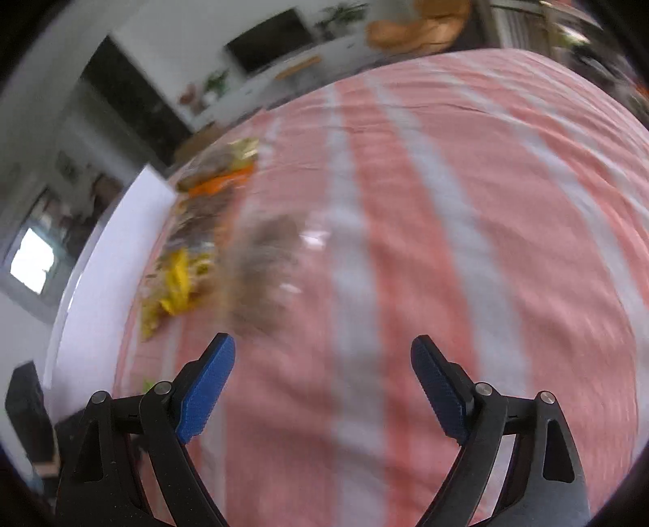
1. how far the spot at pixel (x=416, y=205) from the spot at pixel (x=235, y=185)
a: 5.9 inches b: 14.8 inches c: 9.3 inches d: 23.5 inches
c
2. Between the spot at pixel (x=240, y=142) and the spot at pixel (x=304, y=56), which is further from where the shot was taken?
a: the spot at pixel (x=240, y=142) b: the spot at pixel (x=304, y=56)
b
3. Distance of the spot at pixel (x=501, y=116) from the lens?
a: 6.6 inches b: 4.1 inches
a
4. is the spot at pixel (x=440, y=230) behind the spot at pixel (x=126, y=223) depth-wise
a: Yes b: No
b
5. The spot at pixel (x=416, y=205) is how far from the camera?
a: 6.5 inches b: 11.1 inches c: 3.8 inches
a
